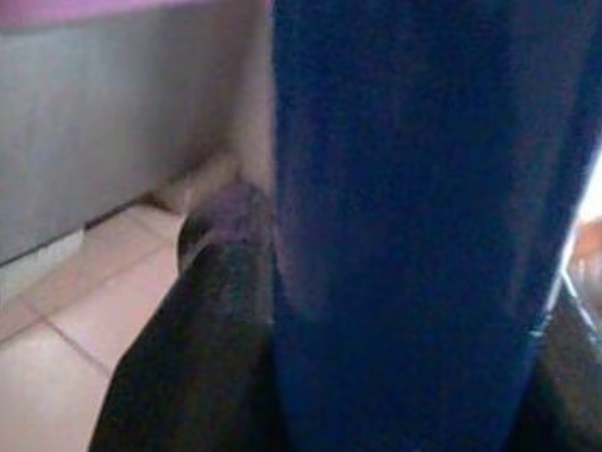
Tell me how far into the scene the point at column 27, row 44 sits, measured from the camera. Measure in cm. 79.2cm
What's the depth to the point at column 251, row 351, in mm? 61mm
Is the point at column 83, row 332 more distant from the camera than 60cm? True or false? True
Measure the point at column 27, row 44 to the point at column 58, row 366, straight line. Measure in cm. 44.1cm
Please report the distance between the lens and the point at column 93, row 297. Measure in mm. 1061mm
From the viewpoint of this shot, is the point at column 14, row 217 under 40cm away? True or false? False
